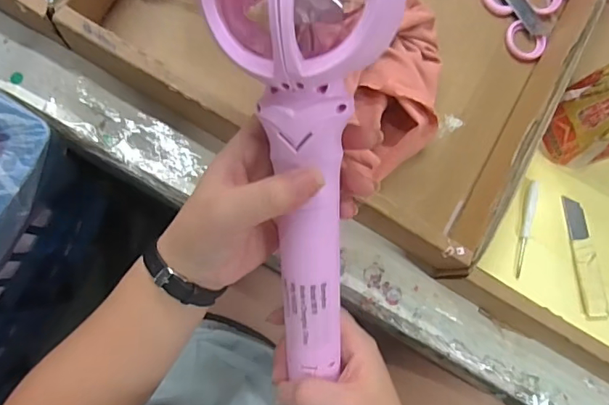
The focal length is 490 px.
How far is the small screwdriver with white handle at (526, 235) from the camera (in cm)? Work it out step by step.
Edges: (533, 181), (518, 279)
Real size ≈ 8.5 cm
Size in pixels = sqrt((533 - 518)^2 + (279 - 181)^2) = 99 px
Depth = focal length * real size / size in pixels = 490 * 8.5 / 99 = 42.1 cm
